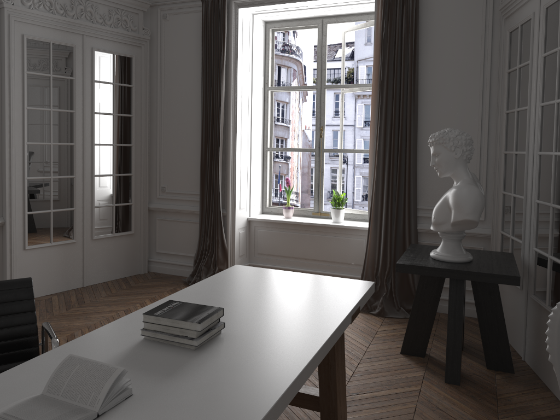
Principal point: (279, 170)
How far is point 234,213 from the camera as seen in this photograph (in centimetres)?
534

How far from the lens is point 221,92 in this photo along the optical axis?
207 inches

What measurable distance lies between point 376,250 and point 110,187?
9.58 ft

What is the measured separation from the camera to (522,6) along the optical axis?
12.2 ft

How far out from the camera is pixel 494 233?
165 inches

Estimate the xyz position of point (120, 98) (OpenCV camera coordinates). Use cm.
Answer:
(-176, -80, 535)

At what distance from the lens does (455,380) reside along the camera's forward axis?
3.12m

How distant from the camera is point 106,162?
5255 millimetres

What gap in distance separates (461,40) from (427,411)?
3.12 meters

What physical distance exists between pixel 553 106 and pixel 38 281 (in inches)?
184

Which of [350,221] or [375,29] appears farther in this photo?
[350,221]

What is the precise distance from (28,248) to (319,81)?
3505mm

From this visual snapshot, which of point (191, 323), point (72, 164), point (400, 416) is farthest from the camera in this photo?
point (72, 164)

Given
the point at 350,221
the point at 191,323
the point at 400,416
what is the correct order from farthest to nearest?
the point at 350,221
the point at 400,416
the point at 191,323

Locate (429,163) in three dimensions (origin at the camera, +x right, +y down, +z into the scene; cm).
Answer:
(140, -7, 453)

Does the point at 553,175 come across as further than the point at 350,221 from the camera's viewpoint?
No

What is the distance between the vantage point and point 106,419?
1.34 metres

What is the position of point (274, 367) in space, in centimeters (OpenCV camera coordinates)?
(-2, 68, 168)

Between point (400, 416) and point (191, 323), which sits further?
point (400, 416)

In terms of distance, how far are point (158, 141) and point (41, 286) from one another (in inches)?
78.0

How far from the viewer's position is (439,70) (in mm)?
4460

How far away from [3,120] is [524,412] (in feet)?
15.3

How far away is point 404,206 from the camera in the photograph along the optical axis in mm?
4534
